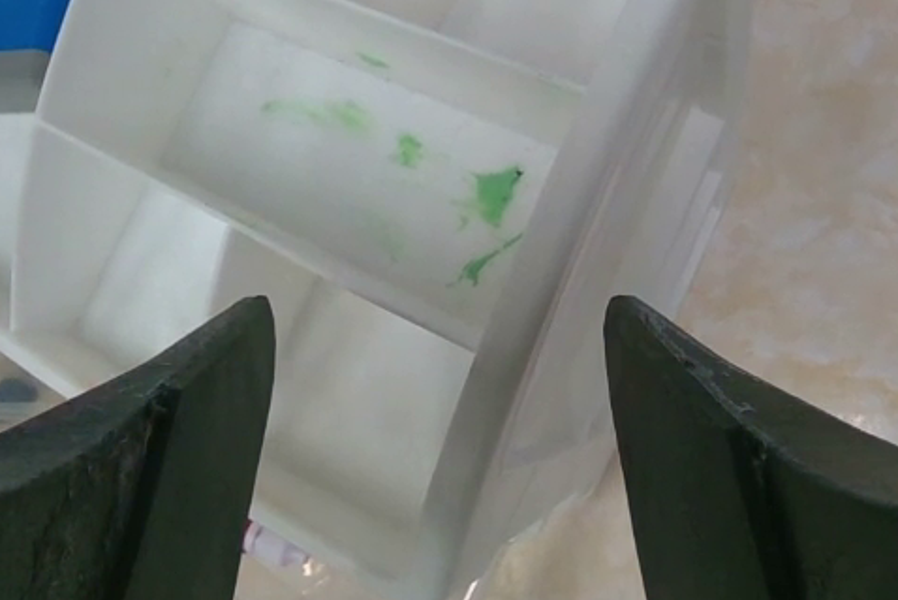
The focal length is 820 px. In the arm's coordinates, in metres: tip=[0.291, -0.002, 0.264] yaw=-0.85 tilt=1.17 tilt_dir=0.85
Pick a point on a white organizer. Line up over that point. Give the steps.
White organizer: at (386, 119)
Spot straight below the gripper: (444, 315)
Error right in the image ≈ -0.028 m
Error up in the image ≈ 0.057 m
Image right, in the arm's axes = (cos(yaw), sin(yaw)) = (cos(-0.85), sin(-0.85)) = (0.660, -0.751)
Image up, in the arm's axes = (-sin(yaw), cos(yaw)) = (0.751, 0.660)
Move = error right × image right + error up × image up = -0.028 × (0.660, -0.751) + 0.057 × (0.751, 0.660) = (0.024, 0.059) m
Goal = tip + move = (0.291, -0.002) + (0.024, 0.059) = (0.315, 0.057) m
Length of the move = √(0.024² + 0.059²) = 0.064 m
Already lined up (within 0.02 m)? 0.064 ≥ 0.02, so no
